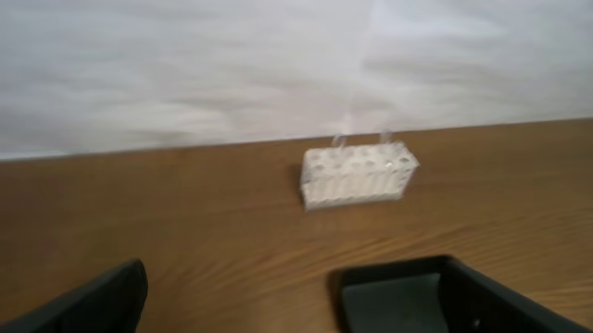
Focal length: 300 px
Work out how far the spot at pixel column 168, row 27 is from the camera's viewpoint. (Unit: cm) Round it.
45 cm
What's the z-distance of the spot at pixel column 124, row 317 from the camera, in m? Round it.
0.09 m
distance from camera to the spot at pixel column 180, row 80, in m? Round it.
0.52 m
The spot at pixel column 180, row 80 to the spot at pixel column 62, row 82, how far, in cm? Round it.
18 cm
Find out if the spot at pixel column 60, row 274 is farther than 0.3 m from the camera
yep
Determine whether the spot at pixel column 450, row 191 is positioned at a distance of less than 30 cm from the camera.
nope
